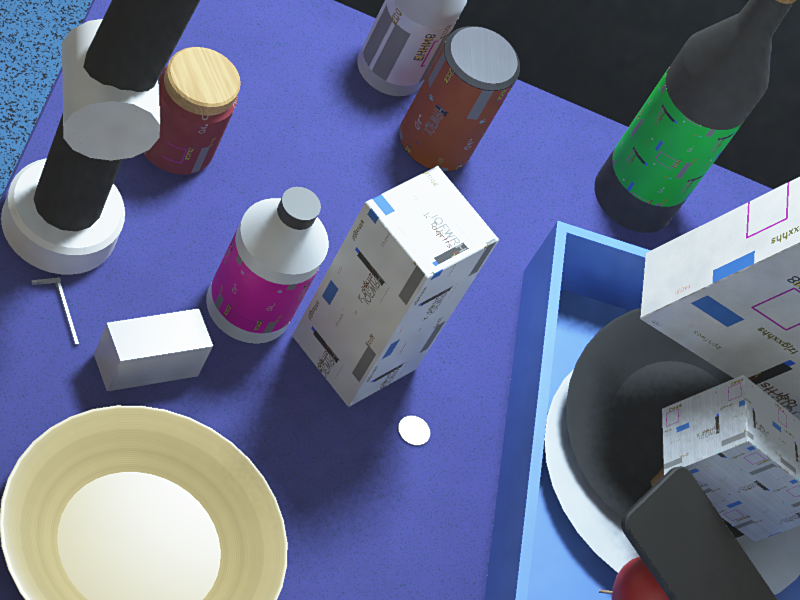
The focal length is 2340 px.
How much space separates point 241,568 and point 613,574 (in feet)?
0.99

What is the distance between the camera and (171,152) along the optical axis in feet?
6.10

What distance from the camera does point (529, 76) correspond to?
228.0 centimetres

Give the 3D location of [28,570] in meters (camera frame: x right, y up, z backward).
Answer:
(-0.260, -0.189, -1.634)

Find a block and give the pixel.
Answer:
(152, 349)

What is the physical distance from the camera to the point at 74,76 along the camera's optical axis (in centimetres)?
165.6

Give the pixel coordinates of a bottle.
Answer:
(268, 267)

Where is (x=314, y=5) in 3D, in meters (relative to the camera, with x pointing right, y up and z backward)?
(-0.075, 0.257, -2.040)

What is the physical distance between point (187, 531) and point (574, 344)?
0.39 m

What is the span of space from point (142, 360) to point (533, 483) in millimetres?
305

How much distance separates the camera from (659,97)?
6.304 feet

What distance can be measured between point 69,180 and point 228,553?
300 mm

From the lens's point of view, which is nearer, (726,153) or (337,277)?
(337,277)

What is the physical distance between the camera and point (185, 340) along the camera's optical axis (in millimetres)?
1749

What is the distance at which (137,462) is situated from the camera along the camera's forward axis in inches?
67.82

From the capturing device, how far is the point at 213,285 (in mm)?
1814

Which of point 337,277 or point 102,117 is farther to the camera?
point 337,277

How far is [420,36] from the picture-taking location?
194.9 cm
